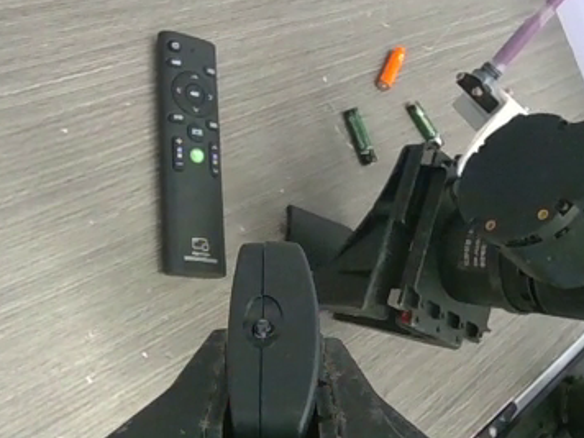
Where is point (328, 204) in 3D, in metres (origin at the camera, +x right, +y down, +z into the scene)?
(0.026, -0.010, 0.499)

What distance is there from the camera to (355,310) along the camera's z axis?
0.398 meters

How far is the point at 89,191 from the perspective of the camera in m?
0.393

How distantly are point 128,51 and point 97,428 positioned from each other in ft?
0.726

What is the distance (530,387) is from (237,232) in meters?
0.302

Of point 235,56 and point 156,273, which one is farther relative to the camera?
point 235,56

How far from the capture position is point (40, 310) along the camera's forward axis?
0.359 metres

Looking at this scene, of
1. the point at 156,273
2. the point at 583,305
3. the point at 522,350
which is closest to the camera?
the point at 583,305

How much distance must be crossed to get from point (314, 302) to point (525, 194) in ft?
0.649

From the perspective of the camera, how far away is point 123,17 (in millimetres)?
436

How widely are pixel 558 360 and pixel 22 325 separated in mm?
461

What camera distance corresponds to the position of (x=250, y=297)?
107mm

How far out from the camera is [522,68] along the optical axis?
70.2 cm

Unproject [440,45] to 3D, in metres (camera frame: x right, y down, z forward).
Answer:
(0.129, -0.151, 0.628)

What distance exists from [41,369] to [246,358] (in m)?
0.285

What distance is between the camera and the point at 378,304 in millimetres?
388

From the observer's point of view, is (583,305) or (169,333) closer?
(583,305)

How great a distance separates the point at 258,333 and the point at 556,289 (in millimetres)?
267

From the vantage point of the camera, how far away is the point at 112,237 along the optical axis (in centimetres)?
39.4

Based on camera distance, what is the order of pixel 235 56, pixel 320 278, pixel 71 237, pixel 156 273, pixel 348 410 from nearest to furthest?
pixel 348 410 → pixel 71 237 → pixel 156 273 → pixel 320 278 → pixel 235 56

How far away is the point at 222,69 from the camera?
1.549ft

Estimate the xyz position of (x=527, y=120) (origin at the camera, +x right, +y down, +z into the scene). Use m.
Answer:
(0.096, -0.040, 0.294)

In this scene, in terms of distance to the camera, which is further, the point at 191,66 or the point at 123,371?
the point at 191,66
